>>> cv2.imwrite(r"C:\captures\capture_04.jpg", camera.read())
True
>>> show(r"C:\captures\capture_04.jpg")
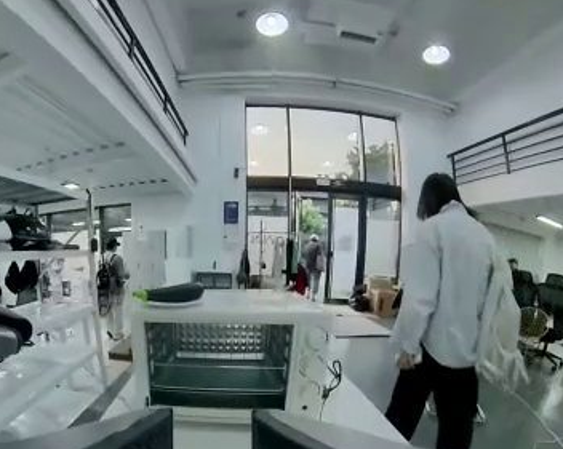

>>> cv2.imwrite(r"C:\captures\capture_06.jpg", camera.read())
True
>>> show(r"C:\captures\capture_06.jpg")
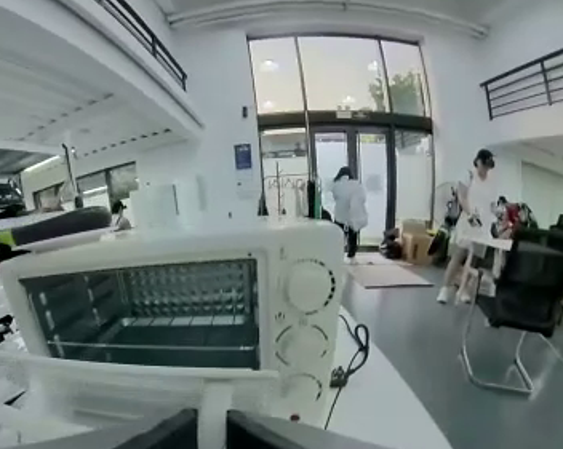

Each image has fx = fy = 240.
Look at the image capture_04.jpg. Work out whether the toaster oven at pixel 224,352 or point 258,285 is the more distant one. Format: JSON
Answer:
{"result": "point 258,285"}
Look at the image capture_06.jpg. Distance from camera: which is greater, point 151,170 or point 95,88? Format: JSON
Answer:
{"result": "point 151,170"}
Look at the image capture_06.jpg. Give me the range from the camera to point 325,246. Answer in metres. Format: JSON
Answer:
{"result_m": 0.22}
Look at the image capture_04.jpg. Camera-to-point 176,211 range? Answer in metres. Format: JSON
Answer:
{"result_m": 4.60}
